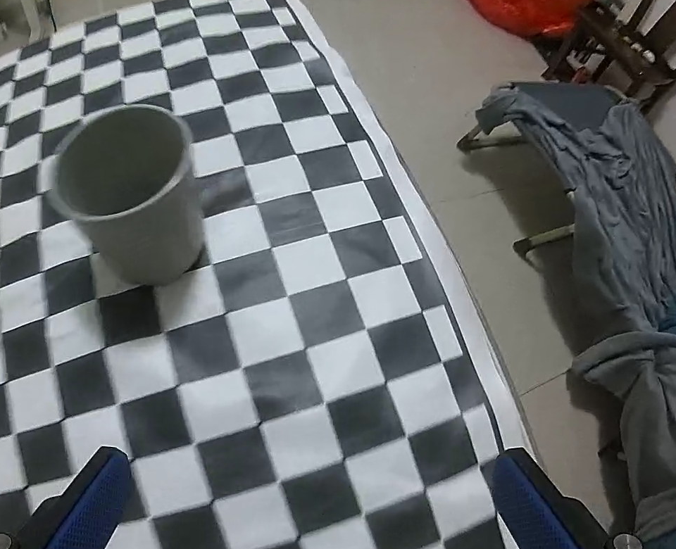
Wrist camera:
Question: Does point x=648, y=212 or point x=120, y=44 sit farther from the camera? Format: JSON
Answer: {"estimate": "point x=648, y=212"}

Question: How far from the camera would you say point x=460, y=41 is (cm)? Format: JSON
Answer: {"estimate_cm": 164.7}

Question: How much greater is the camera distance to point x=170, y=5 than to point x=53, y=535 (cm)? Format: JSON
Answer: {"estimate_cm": 36.0}

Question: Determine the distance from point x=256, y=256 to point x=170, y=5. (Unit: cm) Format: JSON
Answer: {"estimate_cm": 36.4}

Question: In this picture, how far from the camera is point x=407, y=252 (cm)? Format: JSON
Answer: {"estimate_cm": 32.2}

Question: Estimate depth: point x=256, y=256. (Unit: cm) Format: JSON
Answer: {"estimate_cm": 30.3}

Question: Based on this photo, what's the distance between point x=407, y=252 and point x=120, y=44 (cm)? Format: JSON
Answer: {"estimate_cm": 37.7}

